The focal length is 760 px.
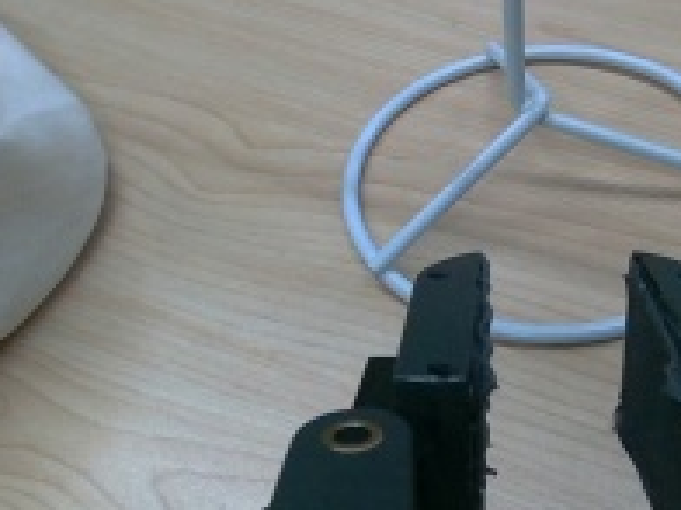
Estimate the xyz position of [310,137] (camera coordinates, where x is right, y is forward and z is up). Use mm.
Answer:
(-9, 279, 42)

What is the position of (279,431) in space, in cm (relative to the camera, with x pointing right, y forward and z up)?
(-1.5, 20.3, -4.7)

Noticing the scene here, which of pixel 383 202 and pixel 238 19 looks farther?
pixel 238 19

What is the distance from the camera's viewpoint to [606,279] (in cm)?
21.1

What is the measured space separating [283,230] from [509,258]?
74mm

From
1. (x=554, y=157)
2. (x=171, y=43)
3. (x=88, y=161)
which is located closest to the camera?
(x=554, y=157)

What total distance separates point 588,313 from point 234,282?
10.8 cm

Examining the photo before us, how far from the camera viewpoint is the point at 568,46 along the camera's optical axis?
0.279 metres

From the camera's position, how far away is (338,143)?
0.899 ft

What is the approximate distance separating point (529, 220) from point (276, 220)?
83 millimetres

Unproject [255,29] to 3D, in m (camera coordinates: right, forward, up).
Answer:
(-0.034, 0.332, 0.095)

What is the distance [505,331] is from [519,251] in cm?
3.2

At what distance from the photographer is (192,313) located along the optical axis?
237 mm

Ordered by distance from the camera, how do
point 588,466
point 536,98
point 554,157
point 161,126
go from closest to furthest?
point 588,466
point 536,98
point 554,157
point 161,126

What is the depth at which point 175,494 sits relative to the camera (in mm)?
199

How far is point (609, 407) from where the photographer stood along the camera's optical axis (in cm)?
18.5

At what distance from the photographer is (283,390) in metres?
0.212

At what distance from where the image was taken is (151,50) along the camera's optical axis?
13.23 inches

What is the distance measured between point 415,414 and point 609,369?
13.2cm

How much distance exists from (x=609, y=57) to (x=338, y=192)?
11.5 centimetres

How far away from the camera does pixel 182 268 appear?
0.820ft

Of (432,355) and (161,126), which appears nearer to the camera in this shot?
(432,355)

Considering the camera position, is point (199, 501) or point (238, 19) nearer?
point (199, 501)
